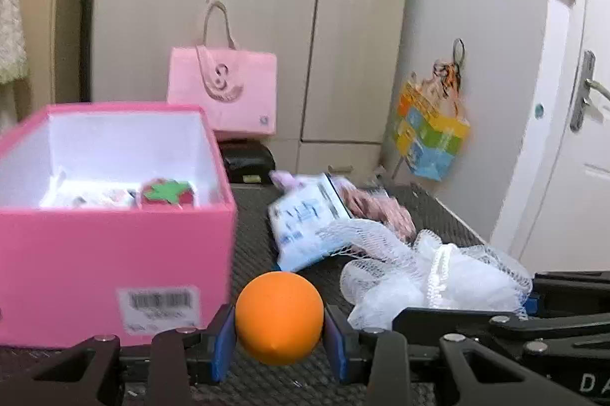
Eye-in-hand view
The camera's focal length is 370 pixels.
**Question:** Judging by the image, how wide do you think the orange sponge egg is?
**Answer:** 33 millimeters.

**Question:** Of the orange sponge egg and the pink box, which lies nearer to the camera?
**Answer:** The orange sponge egg.

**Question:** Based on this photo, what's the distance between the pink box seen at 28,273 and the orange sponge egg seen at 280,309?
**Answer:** 158 millimeters.

